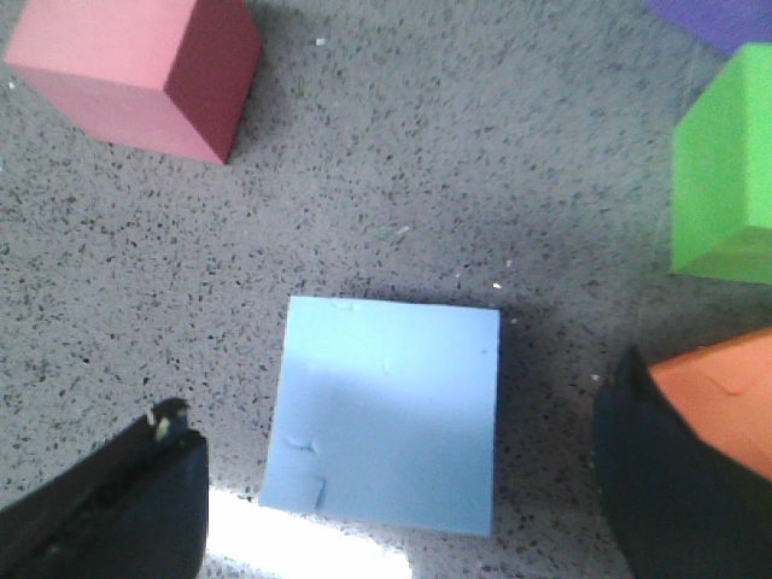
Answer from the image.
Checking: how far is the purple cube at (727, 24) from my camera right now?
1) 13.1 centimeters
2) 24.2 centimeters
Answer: 2) 24.2 centimeters
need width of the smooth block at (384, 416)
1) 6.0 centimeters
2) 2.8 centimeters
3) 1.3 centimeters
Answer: 1) 6.0 centimeters
